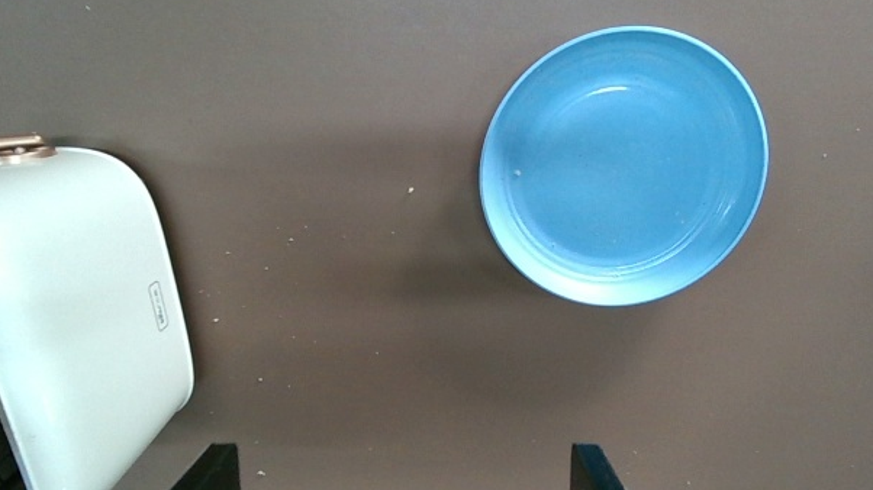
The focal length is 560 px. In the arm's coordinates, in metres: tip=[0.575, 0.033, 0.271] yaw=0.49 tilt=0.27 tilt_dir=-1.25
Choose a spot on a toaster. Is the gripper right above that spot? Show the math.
Toaster: at (81, 345)
Spot straight below the gripper: (445, 195)
Offset right in the picture ≈ -0.213 m
Offset up in the picture ≈ -0.055 m
Picture right, in the arm's axes = (cos(yaw), sin(yaw)) = (cos(0.49), sin(0.49)) = (0.882, 0.471)
Picture up, in the arm's axes = (-sin(yaw), cos(yaw)) = (-0.471, 0.882)
Move = offset right · picture right + offset up · picture up = -0.213 · (0.882, 0.471) + (-0.055) · (-0.471, 0.882) = (-0.162, -0.149) m
New position = tip + move = (0.575, 0.033) + (-0.162, -0.149) = (0.413, -0.116) m
Length of the move = √((-0.162)² + (-0.149)²) = 0.220 m
Lined up (within 0.02 m)? 0.220 ≥ 0.02, so no
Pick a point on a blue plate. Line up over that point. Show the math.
Blue plate: at (622, 164)
Spot straight below the gripper: (445, 195)
Offset right in the picture ≈ 0.130 m
Offset up in the picture ≈ 0.025 m
Picture right, in the arm's axes = (cos(yaw), sin(yaw)) = (cos(0.49), sin(0.49)) = (0.882, 0.471)
Picture up, in the arm's axes = (-sin(yaw), cos(yaw)) = (-0.471, 0.882)
Move = offset right · picture right + offset up · picture up = 0.130 · (0.882, 0.471) + 0.025 · (-0.471, 0.882) = (0.103, 0.083) m
New position = tip + move = (0.575, 0.033) + (0.103, 0.083) = (0.678, 0.116) m
Length of the move = √(0.103² + 0.083²) = 0.132 m
Lined up already (within 0.02 m)? 0.132 ≥ 0.02, so no
